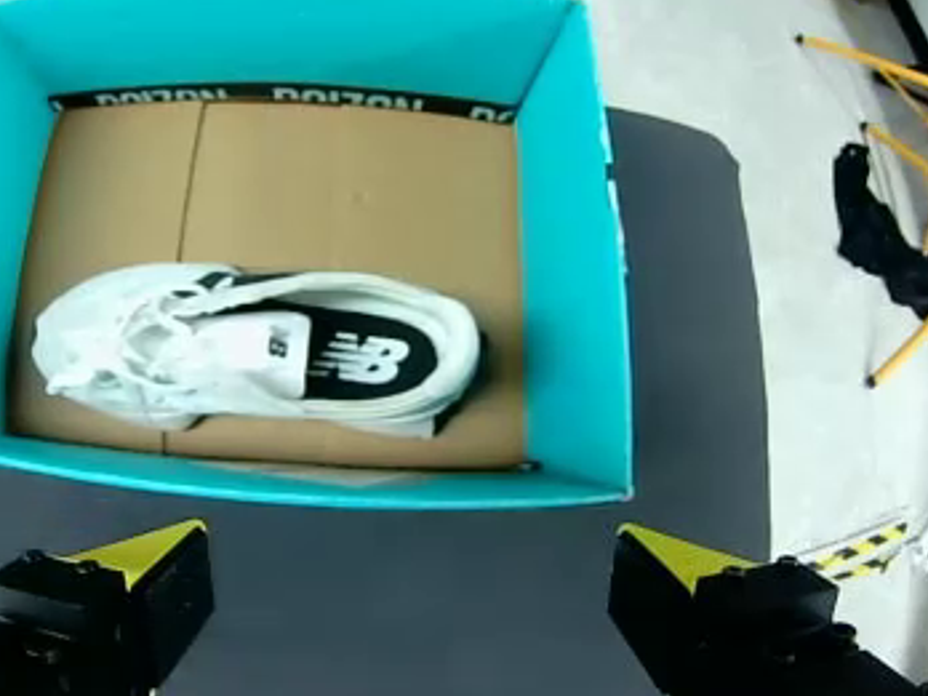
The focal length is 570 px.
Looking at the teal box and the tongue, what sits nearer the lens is the tongue.
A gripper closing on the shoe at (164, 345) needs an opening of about 7.8 centimeters.
